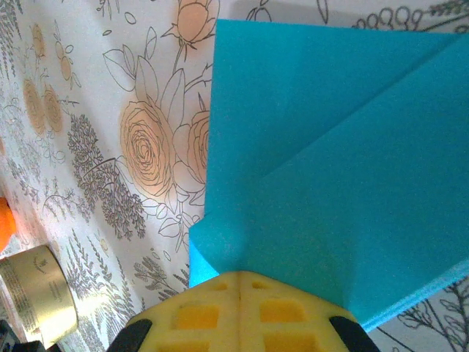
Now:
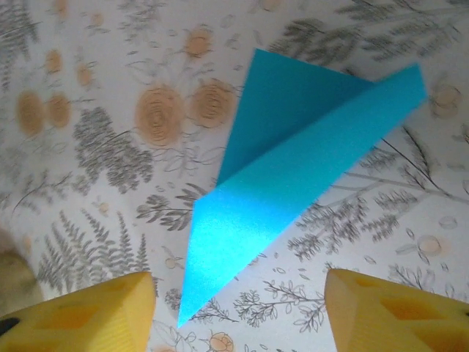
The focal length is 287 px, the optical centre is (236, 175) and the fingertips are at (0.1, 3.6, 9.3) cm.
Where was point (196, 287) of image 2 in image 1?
out of view
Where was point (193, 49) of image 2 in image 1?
[184, 30]
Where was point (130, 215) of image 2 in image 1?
[128, 268]
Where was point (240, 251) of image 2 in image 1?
out of view
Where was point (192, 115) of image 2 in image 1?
[188, 160]
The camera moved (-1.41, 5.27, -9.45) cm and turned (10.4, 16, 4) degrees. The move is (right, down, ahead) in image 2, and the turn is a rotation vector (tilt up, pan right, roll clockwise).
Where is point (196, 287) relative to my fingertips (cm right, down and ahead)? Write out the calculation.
Same point in image 1: out of view, so can't triangulate
Estimated depth ≈ 18.8 cm
Right of the camera = (x - centre x) × depth / focal length = (196 - 236) × 18.8 / 287 = -2.6 cm
Down from the camera = (y - centre y) × depth / focal length = (287 - 175) × 18.8 / 287 = 7.3 cm
Offset = (right, down, depth) - fingertips = (-2.6, 7.3, 18.8) - (0.1, 3.6, 9.3) = (-2.7, 3.7, 9.5) cm
Between the fingers? no
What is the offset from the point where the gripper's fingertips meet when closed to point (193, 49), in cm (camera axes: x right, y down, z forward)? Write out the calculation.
Same point in image 1: (184, 30)
Lens distortion: small
Without the rotation = (184, 30) rotated by (-10.4, -16, -4) degrees = (93, 87)
Disparity in x = 93 - 193 = -100 px
Pixels from centre = 93 - 236 = -143 px
Depth = (focal length × move right - pixels from centre × move ahead) / disparity = (287 × (-1.41) - (-143) × (-9.45)) / (-100) = (-404.67 - 1351.35) / (-100) = -1756.02 / (-100) = 17.6 cm
Right of the camera = (x - centre x) × depth / focal length = (193 - 236) × 17.6 / 287 = -2.6 cm
Down from the camera = (y - centre y) × depth / focal length = (49 - 175) × 17.6 / 287 = -7.7 cm
Offset = (right, down, depth) - fingertips = (-2.6, -7.7, 17.6) - (0.1, 3.6, 9.3) = (-2.7, -11.3, 8.3) cm
Between the fingers? no
